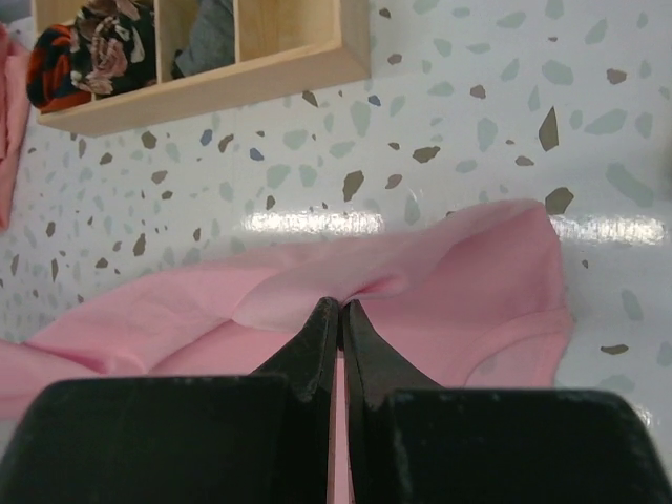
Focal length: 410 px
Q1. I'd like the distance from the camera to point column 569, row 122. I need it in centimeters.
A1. 25.3 cm

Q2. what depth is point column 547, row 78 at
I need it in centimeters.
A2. 25.7 cm

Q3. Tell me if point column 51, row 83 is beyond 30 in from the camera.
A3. Nope

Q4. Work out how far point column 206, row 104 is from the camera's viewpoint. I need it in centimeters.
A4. 34.3 cm

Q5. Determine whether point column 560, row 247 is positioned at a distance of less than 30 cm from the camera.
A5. Yep

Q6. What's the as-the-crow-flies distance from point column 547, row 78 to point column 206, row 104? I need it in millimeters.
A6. 258 mm

